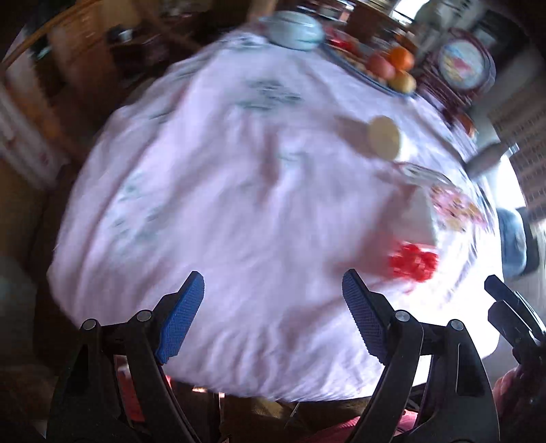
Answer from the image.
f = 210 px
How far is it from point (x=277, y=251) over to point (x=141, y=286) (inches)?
5.3 in

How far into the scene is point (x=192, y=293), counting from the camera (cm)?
9.7 cm

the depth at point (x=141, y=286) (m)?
0.153 m

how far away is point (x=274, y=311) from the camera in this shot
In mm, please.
183 mm

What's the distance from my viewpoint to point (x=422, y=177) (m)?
0.270 m

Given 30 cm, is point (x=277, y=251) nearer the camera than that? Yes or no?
yes

